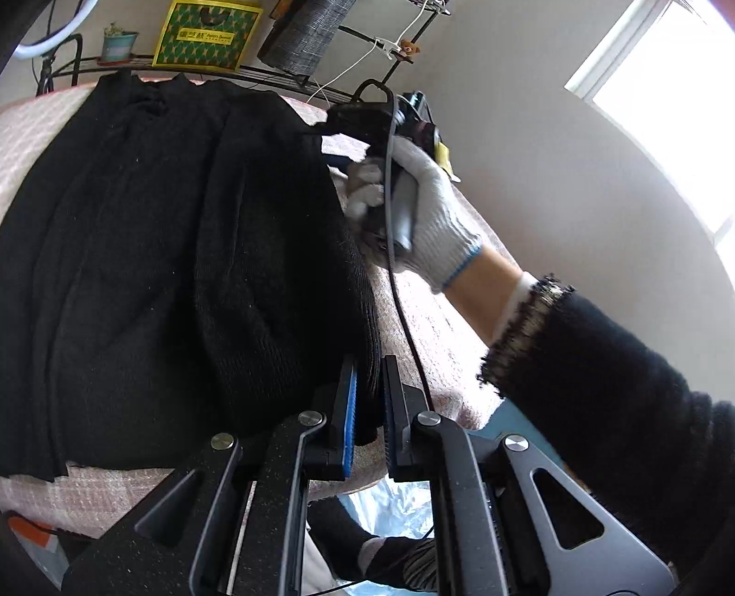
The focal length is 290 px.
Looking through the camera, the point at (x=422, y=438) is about 7.4 cm away.
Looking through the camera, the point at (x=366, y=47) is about 105.8 cm away.
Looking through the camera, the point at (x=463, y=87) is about 109.8 cm away.
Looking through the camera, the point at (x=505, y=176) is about 101.8 cm away.
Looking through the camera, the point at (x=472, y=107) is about 108.4 cm away.
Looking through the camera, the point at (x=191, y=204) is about 18.7 cm away.
